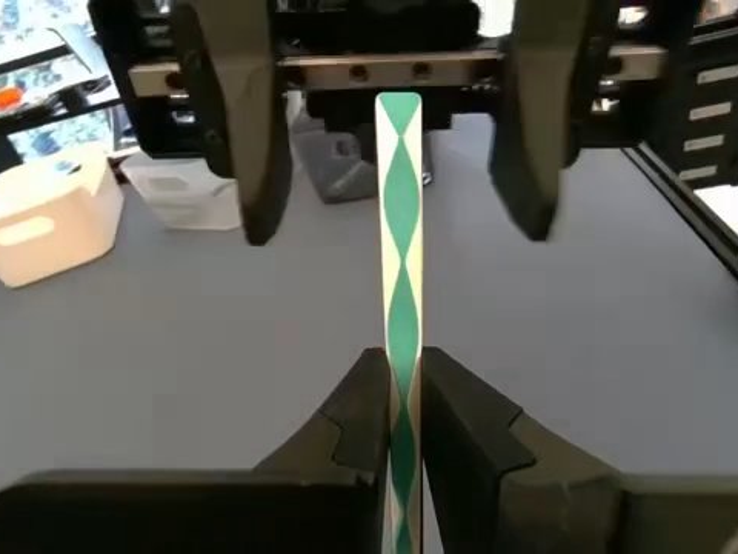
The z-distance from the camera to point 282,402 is 31.6 cm.
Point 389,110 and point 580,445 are 21.5 cm apart.
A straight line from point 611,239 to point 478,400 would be 34.1 cm long.
